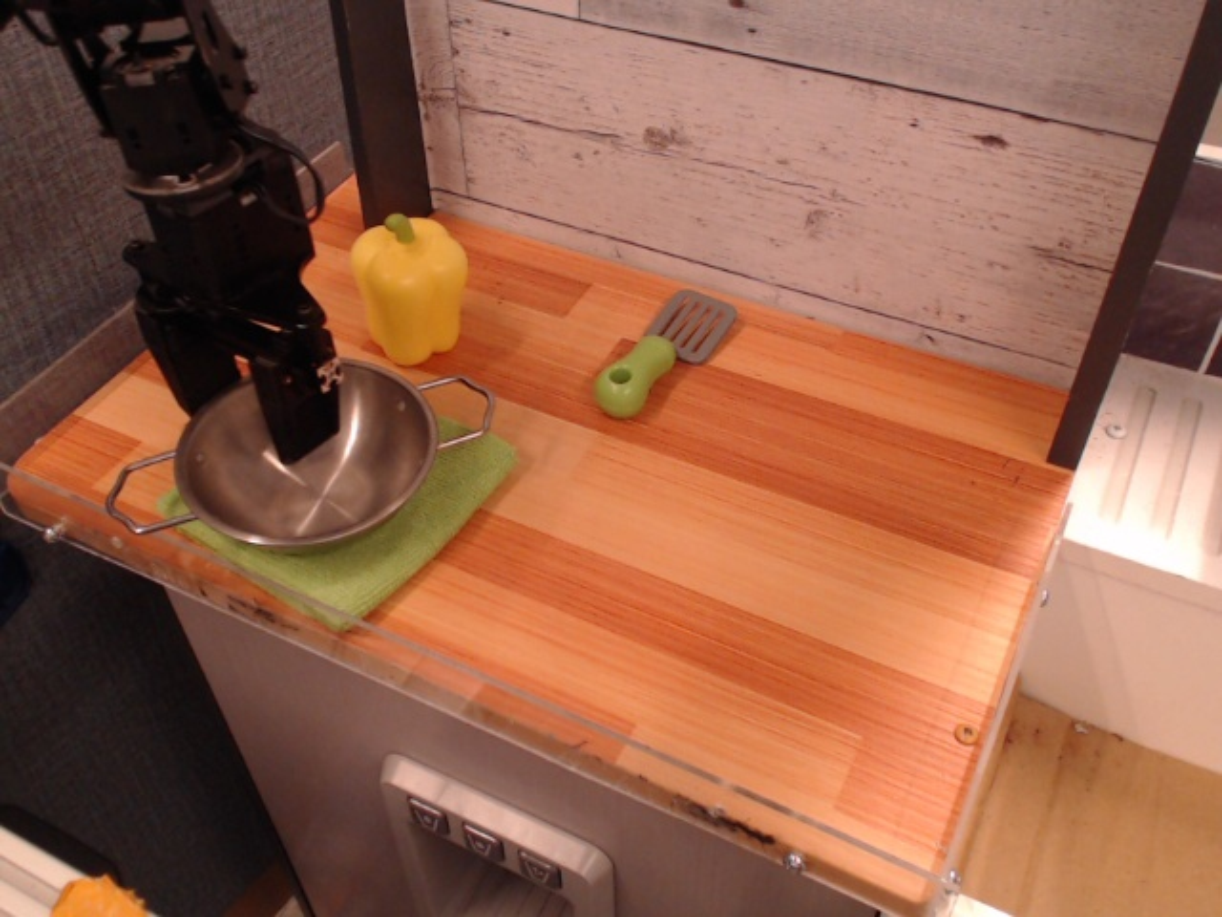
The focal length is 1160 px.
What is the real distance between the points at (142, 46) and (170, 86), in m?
0.030
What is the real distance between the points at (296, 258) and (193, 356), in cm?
6.6
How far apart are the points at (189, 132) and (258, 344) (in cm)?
7.7
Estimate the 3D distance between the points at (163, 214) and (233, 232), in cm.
2.3
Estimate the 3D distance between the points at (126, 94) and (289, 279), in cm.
8.0
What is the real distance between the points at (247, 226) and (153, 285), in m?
0.060
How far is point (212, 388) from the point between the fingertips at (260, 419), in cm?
2.8
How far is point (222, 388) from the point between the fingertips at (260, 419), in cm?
2.8
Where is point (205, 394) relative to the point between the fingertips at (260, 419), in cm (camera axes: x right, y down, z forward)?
-2.5, -1.0, 0.8
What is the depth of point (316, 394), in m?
0.433
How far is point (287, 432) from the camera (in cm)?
42.1
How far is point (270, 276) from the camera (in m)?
0.417
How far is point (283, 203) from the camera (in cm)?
41.3
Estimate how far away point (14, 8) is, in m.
0.322
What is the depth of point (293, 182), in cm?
41.4
